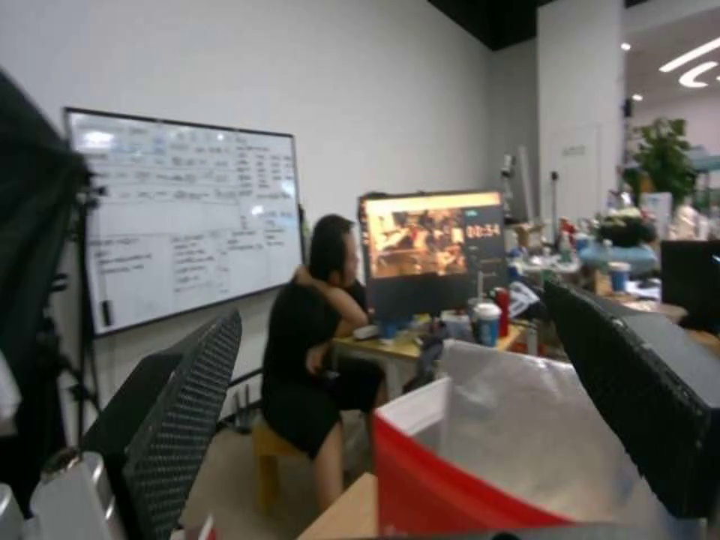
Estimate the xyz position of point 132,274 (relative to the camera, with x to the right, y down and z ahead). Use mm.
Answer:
(-1207, 7, 1942)

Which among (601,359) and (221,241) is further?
(221,241)

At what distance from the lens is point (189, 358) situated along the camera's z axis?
90 millimetres

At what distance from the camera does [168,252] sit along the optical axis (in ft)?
6.814

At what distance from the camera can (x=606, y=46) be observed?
172.65 inches

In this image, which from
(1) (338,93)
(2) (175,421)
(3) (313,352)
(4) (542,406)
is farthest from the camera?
(1) (338,93)

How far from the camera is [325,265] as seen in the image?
5.337ft

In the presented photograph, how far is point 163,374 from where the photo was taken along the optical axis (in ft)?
0.278

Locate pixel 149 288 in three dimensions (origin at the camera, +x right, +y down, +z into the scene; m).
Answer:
(-1.155, 0.067, 2.014)

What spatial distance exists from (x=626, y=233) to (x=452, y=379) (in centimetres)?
231.1

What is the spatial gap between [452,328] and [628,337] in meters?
1.294

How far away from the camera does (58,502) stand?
6.1 centimetres

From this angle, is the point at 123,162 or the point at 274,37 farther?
the point at 274,37

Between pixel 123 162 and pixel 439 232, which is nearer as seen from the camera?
pixel 439 232

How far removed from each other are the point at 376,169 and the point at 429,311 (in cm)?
234.1

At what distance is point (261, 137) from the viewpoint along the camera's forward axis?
254.1cm

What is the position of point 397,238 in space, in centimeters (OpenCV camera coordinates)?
(15.0, -9.8, 138.9)

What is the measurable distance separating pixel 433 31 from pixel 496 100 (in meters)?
1.729

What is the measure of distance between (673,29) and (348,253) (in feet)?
16.840

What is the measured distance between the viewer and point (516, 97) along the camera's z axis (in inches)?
209.22

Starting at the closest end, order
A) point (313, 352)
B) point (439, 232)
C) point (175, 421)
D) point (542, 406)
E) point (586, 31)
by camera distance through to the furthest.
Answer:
1. point (175, 421)
2. point (542, 406)
3. point (439, 232)
4. point (313, 352)
5. point (586, 31)

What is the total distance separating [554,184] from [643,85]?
1428mm

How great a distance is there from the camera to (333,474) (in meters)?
1.543
